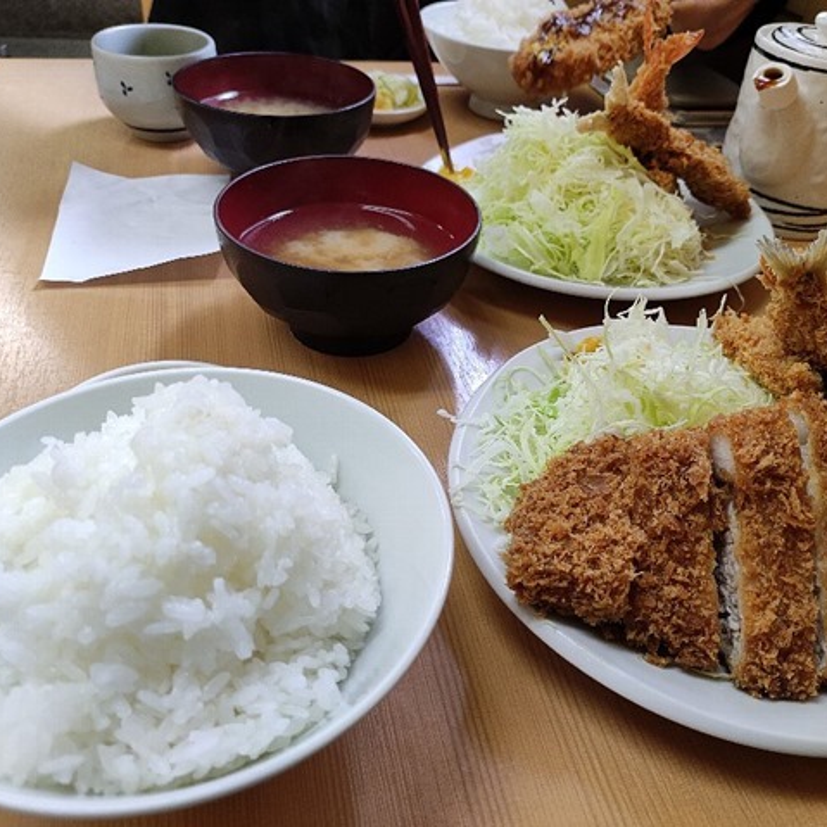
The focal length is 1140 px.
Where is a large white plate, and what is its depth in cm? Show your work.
Position in the image: (705, 282)
Opposite edges: (425, 168), (757, 268)
Span in pixels = √((757 − 425)² + (268 − 168)²) = 347 px
Real span ≈ 21.0 cm
Depth = focal length × real span ÷ span in pixels = 1140 × 21.0 ÷ 347 = 69.0 cm
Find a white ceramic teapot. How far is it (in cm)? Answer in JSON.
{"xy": [808, 118], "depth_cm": 70.1}
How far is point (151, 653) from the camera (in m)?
0.369
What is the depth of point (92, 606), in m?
0.363
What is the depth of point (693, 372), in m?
0.537
